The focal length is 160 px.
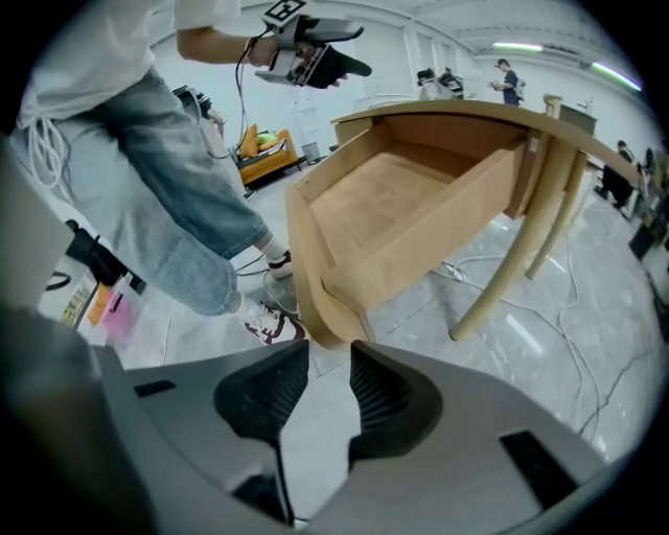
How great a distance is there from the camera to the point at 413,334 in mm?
372

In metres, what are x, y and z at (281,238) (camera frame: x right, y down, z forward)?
(-0.289, -0.141, 0.873)

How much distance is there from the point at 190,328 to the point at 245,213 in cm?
64.6

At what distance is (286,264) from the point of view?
23.37 inches

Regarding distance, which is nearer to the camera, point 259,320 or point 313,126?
point 259,320

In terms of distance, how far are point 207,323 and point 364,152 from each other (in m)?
0.87

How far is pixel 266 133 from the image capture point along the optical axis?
1780 mm

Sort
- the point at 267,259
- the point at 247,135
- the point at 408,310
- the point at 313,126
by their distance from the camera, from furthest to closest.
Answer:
the point at 313,126 > the point at 247,135 > the point at 267,259 > the point at 408,310

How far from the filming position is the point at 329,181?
377mm

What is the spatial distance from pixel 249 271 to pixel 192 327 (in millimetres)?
400

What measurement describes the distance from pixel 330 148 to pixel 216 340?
262.2 centimetres

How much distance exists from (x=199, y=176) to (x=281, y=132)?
187.9 cm

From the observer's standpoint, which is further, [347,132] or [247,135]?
[247,135]

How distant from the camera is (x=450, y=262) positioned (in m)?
0.49

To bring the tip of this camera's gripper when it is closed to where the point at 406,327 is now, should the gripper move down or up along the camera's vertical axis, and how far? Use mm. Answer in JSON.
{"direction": "down", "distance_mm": 124}

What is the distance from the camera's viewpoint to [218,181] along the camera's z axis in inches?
12.85

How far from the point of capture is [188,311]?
0.65m

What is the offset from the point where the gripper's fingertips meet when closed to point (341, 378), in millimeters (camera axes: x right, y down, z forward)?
(29, 230, 229)

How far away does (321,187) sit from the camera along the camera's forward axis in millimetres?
382

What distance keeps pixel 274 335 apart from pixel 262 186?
203.4 cm

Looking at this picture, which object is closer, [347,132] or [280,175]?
[347,132]

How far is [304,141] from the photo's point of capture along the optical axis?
199.1cm

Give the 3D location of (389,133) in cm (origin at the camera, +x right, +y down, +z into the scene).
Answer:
(14.5, -33.1, 32.0)

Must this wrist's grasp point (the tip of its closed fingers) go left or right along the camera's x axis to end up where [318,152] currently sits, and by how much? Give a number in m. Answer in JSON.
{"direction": "left", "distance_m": 0.188}

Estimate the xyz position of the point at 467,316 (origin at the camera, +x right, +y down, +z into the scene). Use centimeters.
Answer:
(30.5, 11.9, 28.1)

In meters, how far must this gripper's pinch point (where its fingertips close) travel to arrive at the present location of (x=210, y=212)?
0.43

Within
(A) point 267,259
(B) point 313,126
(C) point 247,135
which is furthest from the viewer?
(B) point 313,126
